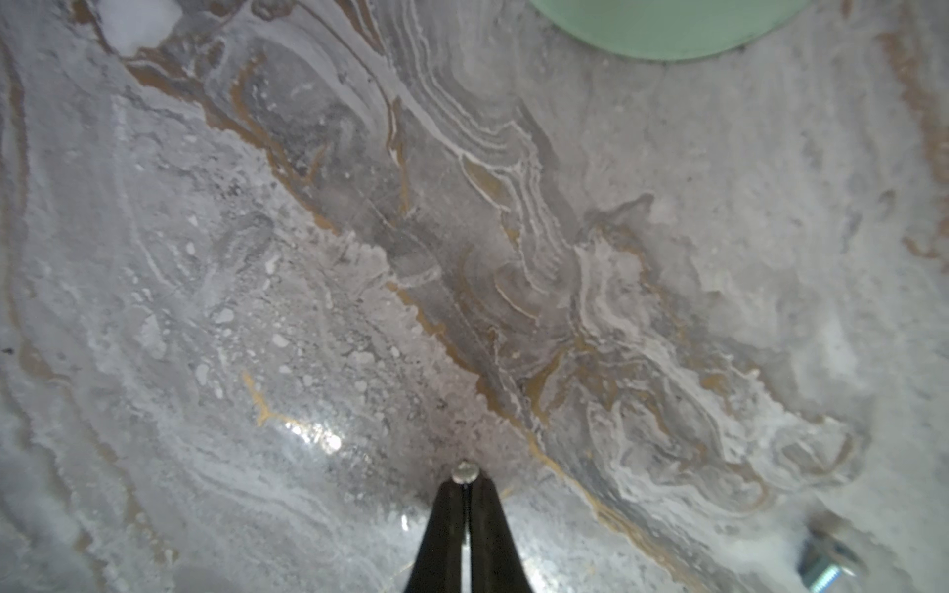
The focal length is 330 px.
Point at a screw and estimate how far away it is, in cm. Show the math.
Location: (832, 561)
Endpoints: (799, 573), (851, 551)
Span in pixels = sqrt((851 - 799)**2 + (573 - 551)**2) = 56 px
Real span ~ 1.7 cm
Distance from the camera = focal length * real span / span in pixels = 330 * 1.7 / 56 = 10.0 cm
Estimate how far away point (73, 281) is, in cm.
8.8
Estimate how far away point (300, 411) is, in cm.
9.4
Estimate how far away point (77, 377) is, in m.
0.092
